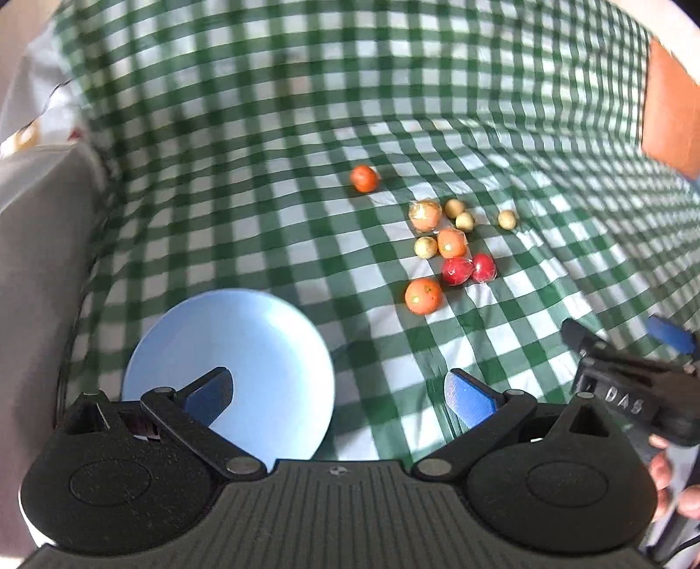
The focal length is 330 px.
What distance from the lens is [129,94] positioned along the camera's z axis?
374mm

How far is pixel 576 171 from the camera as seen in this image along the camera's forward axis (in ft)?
1.603

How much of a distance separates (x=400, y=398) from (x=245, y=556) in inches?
9.79

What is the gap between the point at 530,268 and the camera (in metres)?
0.355

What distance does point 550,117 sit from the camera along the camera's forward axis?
534mm

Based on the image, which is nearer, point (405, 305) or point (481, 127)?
point (405, 305)

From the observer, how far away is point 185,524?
1.57 inches

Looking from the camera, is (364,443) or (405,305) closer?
(364,443)

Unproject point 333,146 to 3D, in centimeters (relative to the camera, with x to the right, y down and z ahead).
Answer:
(-1.3, -22.9, 47.8)

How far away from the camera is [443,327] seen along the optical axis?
0.313 meters

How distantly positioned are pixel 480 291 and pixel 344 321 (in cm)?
15.5

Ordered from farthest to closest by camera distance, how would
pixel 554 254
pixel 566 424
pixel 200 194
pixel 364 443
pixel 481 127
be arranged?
1. pixel 481 127
2. pixel 200 194
3. pixel 554 254
4. pixel 364 443
5. pixel 566 424

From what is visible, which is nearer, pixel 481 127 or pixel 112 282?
pixel 112 282

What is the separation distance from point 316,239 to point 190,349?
18.6 cm

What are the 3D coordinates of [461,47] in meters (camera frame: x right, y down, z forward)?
(0.222, -0.449, 0.445)

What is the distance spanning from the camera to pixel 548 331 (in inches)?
12.08

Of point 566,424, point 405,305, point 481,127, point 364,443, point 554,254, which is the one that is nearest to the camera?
point 566,424

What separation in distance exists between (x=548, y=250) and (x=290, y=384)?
35.4 centimetres

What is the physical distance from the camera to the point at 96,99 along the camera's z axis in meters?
0.341

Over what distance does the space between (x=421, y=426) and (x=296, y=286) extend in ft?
0.613

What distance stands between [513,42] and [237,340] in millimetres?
714

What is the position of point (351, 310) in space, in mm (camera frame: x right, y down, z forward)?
(10, 18, 324)

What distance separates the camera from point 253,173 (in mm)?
442
